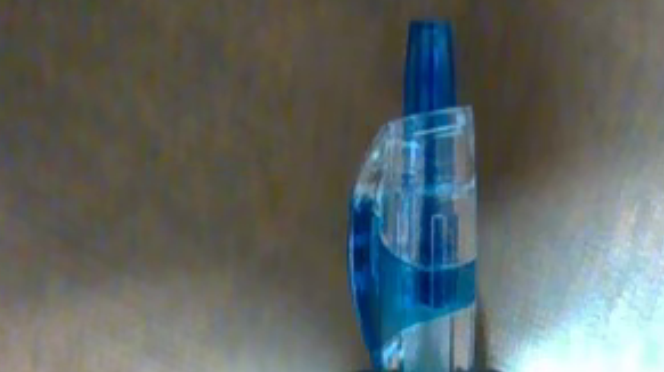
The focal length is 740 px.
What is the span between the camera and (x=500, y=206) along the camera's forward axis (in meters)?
0.093

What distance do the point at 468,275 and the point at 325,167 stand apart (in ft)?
0.074

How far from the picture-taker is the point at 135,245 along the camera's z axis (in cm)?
10.1

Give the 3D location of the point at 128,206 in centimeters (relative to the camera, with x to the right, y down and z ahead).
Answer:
(-2.5, 0.2, 9.9)

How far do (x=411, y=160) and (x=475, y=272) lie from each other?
1.7 cm

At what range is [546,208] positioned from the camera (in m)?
0.092

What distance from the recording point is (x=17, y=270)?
104 millimetres

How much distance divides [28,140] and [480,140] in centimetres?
5.7

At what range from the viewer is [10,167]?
3.93 inches

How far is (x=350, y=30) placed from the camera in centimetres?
9.0

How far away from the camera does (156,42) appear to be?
9.3cm

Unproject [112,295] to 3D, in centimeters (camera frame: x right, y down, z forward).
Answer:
(-2.8, 1.4, 10.3)

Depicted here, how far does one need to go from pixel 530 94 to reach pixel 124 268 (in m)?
0.057

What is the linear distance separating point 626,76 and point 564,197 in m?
0.017

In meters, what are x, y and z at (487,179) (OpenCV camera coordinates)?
(0.020, -0.001, 0.092)

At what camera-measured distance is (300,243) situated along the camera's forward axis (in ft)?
0.320

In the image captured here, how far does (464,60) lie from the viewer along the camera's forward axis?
89mm
